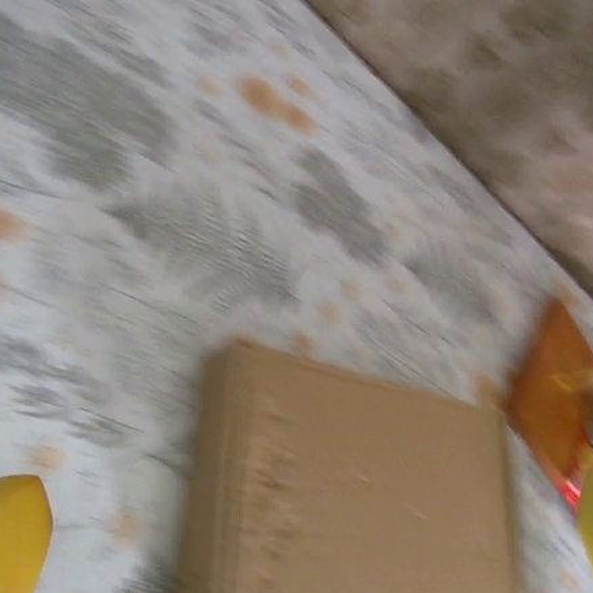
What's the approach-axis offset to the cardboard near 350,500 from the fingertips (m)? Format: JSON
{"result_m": 0.181}
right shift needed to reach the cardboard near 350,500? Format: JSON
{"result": true}
